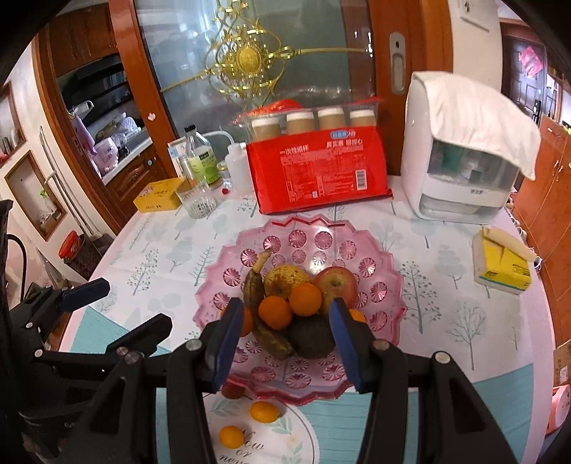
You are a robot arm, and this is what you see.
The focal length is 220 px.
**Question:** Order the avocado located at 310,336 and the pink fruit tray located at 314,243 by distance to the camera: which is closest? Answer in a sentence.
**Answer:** Of the pink fruit tray located at 314,243 and the avocado located at 310,336, the one nearer the lens is the avocado.

